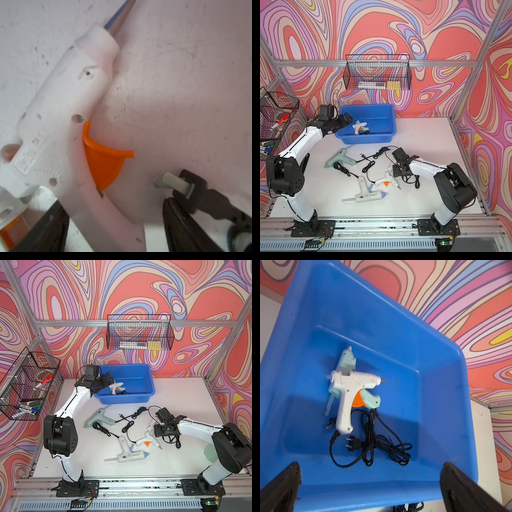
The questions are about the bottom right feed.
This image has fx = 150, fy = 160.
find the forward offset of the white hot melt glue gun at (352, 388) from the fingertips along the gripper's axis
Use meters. 0.182
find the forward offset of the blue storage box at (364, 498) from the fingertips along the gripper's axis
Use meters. 0.034
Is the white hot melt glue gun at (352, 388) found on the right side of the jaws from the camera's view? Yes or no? no
